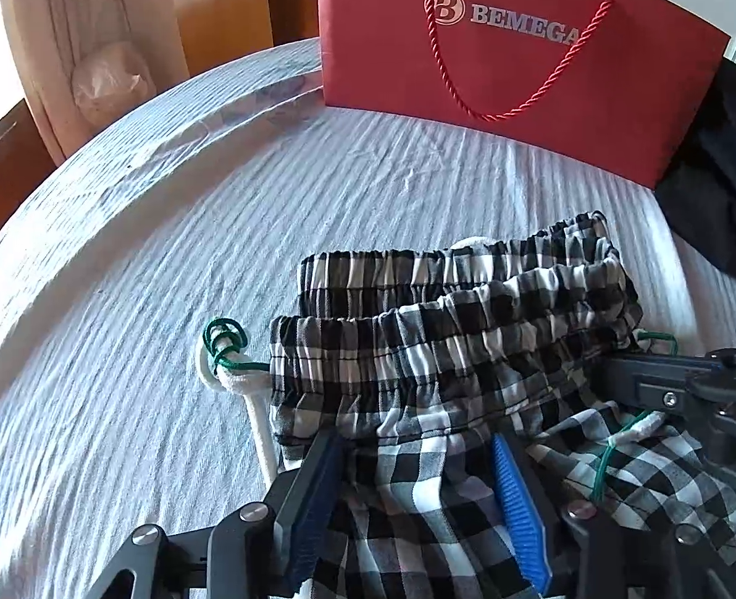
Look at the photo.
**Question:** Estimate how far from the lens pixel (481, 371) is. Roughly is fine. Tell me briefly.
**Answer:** 12 centimeters from the camera.

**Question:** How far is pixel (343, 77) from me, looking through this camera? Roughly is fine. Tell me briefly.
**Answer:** 27 centimeters.

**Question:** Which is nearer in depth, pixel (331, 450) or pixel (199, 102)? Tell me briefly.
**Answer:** Pixel (331, 450) is closest.

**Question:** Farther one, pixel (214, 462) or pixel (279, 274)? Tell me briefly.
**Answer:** It would be pixel (279, 274).

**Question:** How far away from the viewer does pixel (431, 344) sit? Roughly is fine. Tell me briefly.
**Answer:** Close to 12 centimeters.

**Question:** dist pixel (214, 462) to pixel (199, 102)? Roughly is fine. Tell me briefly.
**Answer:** About 35 centimeters.

